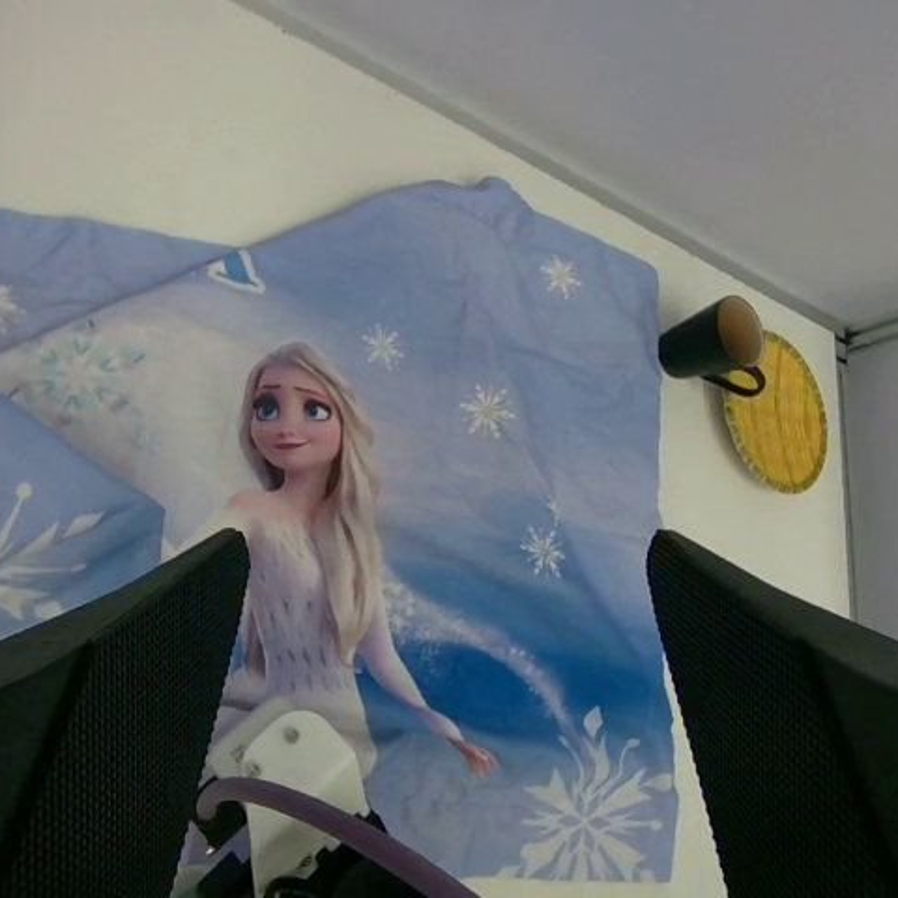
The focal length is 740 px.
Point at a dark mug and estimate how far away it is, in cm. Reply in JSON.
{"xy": [711, 345], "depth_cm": 66.2}
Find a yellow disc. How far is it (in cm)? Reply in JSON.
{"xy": [779, 429], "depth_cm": 79.3}
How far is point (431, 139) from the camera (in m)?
0.609
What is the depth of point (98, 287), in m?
0.434
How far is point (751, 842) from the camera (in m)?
0.101
